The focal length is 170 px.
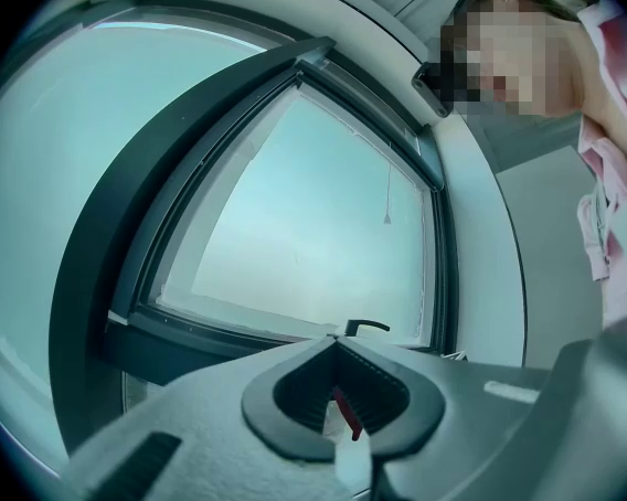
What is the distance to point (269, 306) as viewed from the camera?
315 millimetres

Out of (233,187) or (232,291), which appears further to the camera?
(233,187)

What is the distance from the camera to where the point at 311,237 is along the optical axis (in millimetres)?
392

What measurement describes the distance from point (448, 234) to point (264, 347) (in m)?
0.782

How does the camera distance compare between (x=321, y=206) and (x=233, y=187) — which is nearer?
(x=233, y=187)

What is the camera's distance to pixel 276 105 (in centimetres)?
42.5

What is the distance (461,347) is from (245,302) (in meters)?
0.729

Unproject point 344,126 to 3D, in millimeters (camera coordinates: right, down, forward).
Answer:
(111, -479, 554)

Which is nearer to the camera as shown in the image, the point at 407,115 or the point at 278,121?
the point at 278,121

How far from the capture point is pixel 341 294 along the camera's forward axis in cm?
39.4

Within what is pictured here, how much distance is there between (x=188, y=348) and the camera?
18.1cm

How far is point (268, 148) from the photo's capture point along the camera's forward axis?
391 millimetres

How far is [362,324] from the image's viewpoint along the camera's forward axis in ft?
1.291

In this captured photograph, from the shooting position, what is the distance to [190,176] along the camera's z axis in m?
0.230

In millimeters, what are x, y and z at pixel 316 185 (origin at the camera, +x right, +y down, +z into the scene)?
(6, -173, 432)

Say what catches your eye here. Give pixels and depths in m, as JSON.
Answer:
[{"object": "handle", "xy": [352, 327], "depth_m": 0.350}]

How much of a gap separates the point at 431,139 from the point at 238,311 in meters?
1.373

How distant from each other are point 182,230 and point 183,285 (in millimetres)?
95
